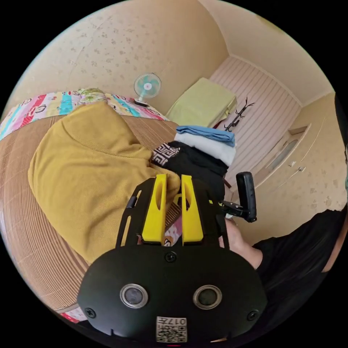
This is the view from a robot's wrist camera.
### I'm trying to figure out if the small fan @ (147,87) or the point at (231,117) is closer to the camera. Which?
A. the small fan @ (147,87)
B. the point at (231,117)
A

### Quick one: depth of the point at (192,103)?
A. 188 centimetres
B. 73 centimetres
C. 117 centimetres
A

### If I'm looking through this camera, how far away is the point at (128,111)?
A. 329 centimetres
B. 169 centimetres
C. 86 centimetres
D. 44 centimetres
C

